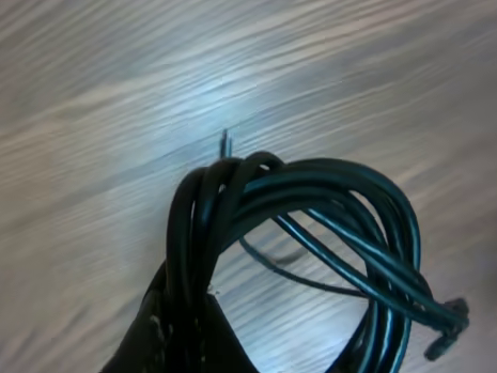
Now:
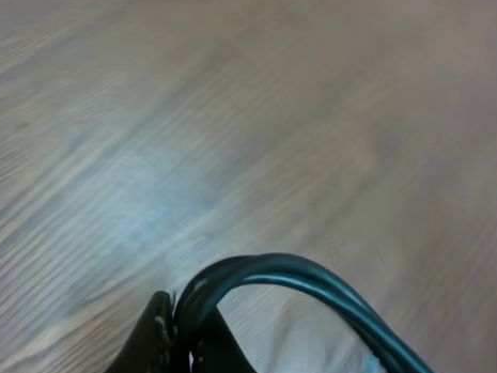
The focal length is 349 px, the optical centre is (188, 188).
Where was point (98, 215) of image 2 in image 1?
out of view
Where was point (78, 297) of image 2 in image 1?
[127, 64]
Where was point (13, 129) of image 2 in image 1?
out of view
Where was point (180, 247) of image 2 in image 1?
[238, 45]
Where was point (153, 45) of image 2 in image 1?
out of view
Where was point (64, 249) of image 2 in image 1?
[125, 15]
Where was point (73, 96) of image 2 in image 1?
out of view
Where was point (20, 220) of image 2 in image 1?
out of view
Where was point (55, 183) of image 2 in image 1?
out of view
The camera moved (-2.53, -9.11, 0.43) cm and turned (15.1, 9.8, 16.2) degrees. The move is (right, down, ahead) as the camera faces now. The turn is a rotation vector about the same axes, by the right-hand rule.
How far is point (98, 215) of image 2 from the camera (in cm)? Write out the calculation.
Same point in image 1: out of view, so can't triangulate
Estimated depth ≈ 30.1 cm
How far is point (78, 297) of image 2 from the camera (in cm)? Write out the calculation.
Same point in image 1: (127, 64)
Lens distortion: small
Corrected for the turn = (127, 64) rotated by (-15.1, -9.8, -16.2) degrees = (48, 186)
Disparity in y = 186 − 297 = -111 px
Pixels from centre = 186 − 188 = -2 px
Depth = (focal length × move down − pixels from centre × move ahead) / disparity = (349 × (-9.11) − (-2) × 0.43) / (-111) = (-3179.39 − (-0.86)) / (-111) = -3178.53 / (-111) = 28.6 cm
